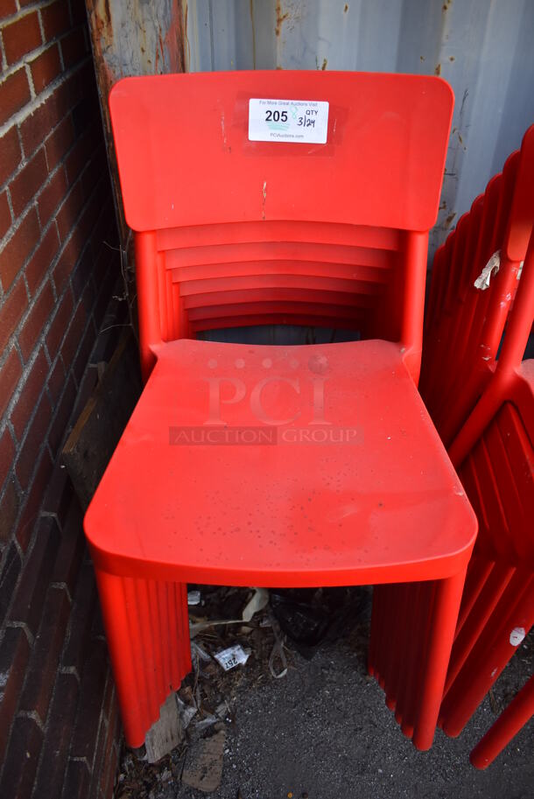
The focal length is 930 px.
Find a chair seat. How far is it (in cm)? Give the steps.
Pixel: (279, 471)
Opposite edges: (106, 471), (455, 476)
Span in pixels = sqrt((455 - 106)^2 + (476 - 471)^2) = 349 px
True span ≈ 41.8 cm
Depth = focal length * true span / span in pixels = 930 * 41.8 / 349 = 111.4 cm
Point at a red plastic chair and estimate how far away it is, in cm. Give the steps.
Pixel: (274, 407)
Opposite edges: (137, 743), (295, 76)
Span in pixels = sqrt((295 - 137)^2 + (743 - 76)^2) = 685 px
True span ≈ 91.3 cm
Depth = focal length * true span / span in pixels = 930 * 91.3 / 685 = 124.0 cm
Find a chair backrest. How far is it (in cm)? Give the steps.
Pixel: (280, 202)
Opposite edges: (122, 197), (438, 202)
Span in pixels = sqrt((438 - 122)^2 + (202 - 197)^2) = 316 px
True span ≈ 43.6 cm
Depth = focal length * true span / span in pixels = 930 * 43.6 / 316 = 128.3 cm
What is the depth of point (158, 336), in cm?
132.4
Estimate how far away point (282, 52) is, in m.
1.402
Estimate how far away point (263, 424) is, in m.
1.201
